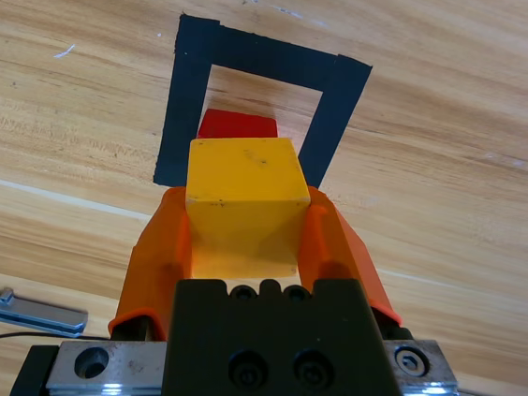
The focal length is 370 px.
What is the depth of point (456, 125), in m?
0.205
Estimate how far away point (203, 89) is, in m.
0.203
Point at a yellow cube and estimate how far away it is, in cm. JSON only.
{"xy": [245, 205], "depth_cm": 12.0}
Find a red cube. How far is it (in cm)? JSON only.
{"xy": [238, 122], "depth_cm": 19.9}
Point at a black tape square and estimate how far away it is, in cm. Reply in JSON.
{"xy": [331, 124], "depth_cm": 20.9}
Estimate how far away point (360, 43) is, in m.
0.186
